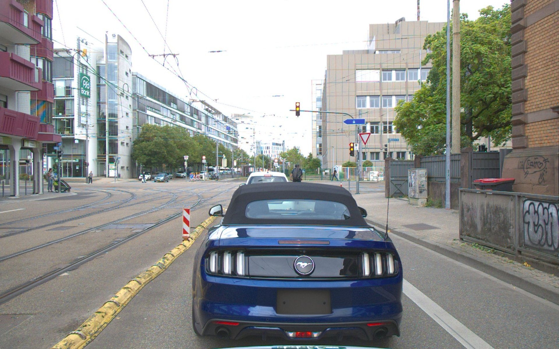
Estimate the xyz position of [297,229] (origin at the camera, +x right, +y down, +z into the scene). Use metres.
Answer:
(0.12, 0.47, 3.99)

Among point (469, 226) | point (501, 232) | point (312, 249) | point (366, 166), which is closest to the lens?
point (312, 249)

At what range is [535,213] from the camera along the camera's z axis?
7.18 metres

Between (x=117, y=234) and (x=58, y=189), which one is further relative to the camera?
(x=58, y=189)

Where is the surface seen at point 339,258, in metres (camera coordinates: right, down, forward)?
(0.42, 0.62, 3.52)

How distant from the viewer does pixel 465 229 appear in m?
9.48

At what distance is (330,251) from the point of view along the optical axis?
3.59 metres

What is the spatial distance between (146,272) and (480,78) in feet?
72.5

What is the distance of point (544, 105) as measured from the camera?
37.2 feet

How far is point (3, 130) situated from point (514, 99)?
79.4ft

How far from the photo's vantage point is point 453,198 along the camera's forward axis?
16.0 metres

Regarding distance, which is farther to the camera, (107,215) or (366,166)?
(366,166)

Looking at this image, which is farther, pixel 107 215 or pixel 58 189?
pixel 58 189

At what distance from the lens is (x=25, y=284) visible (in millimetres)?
6366

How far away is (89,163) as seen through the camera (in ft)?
238

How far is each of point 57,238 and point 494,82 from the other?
21957 millimetres

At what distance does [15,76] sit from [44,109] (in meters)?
6.68

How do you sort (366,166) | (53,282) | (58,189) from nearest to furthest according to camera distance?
(53,282), (58,189), (366,166)

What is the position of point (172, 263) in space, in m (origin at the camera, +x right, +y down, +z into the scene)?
(-1.84, 1.44, 7.75)

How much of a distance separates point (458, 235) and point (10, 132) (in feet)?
80.8

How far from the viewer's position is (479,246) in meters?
8.83

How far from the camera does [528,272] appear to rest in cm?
671

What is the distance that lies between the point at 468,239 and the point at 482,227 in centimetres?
80
